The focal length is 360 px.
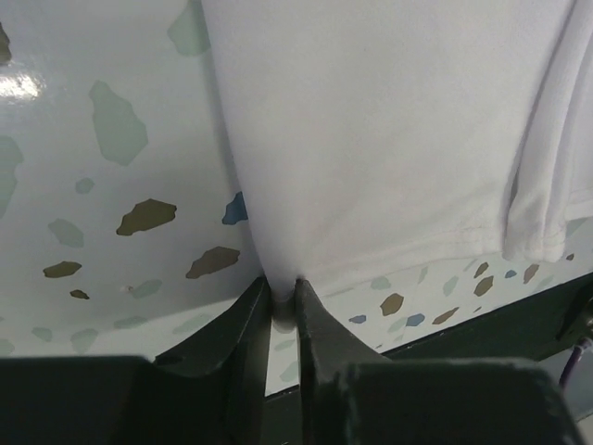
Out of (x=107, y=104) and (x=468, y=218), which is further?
(x=468, y=218)

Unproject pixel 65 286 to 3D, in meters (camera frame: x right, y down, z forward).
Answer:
(-0.077, 0.020, 0.117)

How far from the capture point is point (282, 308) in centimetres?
15.6

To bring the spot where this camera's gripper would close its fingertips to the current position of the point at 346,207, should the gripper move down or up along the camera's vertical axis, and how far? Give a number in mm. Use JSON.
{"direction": "up", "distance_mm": 31}

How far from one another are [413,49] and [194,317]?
0.126 meters

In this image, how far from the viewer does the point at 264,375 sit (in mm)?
123

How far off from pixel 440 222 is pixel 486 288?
9.7cm

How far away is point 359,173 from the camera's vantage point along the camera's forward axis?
13.0cm

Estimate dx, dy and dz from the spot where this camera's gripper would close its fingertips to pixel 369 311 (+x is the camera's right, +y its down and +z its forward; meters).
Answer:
(0.044, 0.022, 0.047)

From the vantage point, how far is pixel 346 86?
10.8cm

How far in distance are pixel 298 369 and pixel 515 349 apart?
21.6 centimetres

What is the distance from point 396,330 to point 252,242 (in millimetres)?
127

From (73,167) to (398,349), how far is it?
211 mm

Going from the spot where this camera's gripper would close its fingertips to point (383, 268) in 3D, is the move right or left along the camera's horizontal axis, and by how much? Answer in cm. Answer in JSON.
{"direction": "right", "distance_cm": 4.5}

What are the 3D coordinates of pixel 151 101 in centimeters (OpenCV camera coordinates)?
(-3.9, -3.2, 9.2)

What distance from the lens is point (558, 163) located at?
6.06 inches

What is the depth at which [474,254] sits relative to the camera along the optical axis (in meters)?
0.180

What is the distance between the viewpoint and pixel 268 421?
226 mm

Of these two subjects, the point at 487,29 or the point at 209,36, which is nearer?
the point at 209,36

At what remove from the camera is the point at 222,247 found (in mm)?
130

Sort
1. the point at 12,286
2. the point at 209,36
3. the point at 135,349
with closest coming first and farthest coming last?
1. the point at 209,36
2. the point at 12,286
3. the point at 135,349

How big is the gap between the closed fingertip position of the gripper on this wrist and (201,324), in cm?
3.9

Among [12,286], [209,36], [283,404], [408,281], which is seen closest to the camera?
[209,36]

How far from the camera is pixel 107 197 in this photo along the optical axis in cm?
10.3

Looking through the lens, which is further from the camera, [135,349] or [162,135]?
[135,349]

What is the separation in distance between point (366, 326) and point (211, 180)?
0.132m

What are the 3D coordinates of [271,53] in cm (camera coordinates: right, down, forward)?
(-0.8, -4.5, 9.4)
